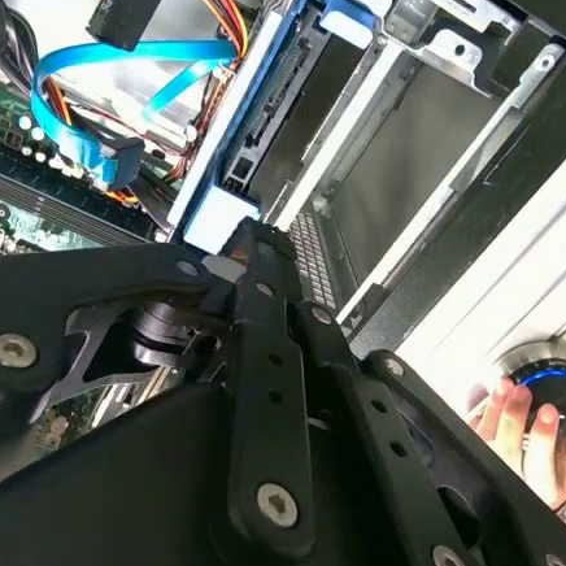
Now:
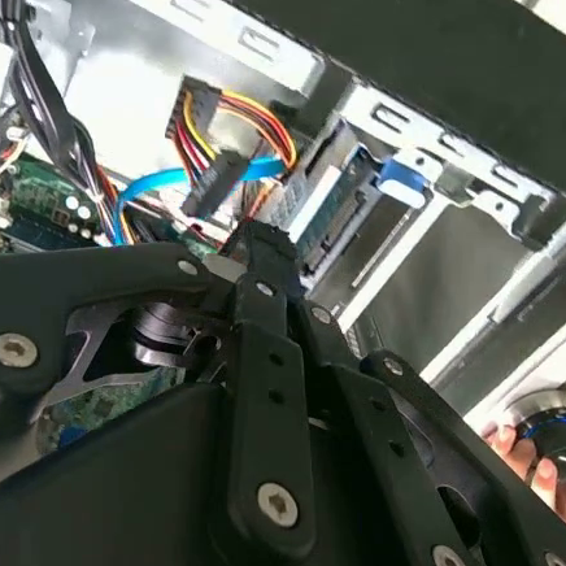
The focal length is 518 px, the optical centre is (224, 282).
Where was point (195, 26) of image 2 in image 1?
out of view
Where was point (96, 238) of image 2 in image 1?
[51, 161]
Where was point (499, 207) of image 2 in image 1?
[459, 50]
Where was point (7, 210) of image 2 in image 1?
out of view
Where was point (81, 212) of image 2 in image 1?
[34, 133]
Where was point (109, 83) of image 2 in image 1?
out of view
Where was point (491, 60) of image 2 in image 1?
out of view
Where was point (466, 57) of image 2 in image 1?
out of view
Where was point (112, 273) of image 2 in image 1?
on the gripper
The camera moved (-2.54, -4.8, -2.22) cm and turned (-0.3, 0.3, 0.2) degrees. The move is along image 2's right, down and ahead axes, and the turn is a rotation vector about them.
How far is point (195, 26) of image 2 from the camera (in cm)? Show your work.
Same point in image 1: out of view, so can't triangulate
Estimated depth ≈ 14.8 cm
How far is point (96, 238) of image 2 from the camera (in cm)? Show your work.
Same point in image 1: (51, 161)
Lens distortion: small
Without the rotation = (51, 161) rotated by (0.3, -0.3, -0.2) degrees = (47, 159)
Parallax in y = 159 - 238 = -79 px
Pixels from centre = 159 - 282 = -123 px
Depth = (focal length × move down - pixels from centre × move ahead) / parallax = (518 × (-4.8) - (-123) × (-2.22)) / (-79) = (-2486.4 - 273.06) / (-79) = -2759.46 / (-79) = 34.9 cm
